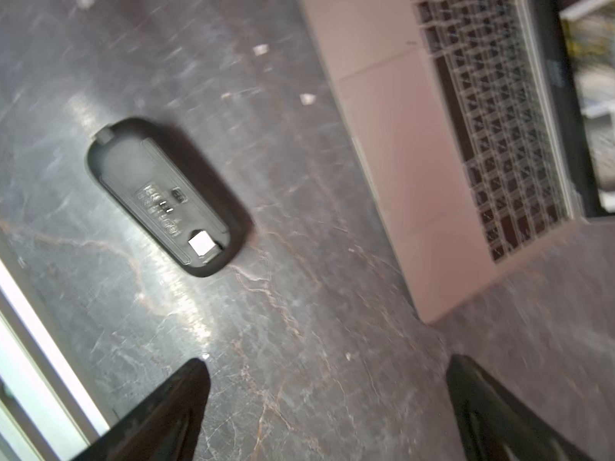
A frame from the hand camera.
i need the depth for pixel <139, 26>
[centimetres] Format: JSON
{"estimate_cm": 18.7}
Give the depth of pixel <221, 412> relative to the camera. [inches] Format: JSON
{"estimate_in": 9.1}
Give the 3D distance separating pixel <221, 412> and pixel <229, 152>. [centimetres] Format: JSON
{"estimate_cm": 20.4}
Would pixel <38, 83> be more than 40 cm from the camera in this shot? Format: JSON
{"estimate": false}
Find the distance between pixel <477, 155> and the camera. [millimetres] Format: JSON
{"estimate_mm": 233}
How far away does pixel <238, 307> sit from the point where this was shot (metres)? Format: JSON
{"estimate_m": 0.222}
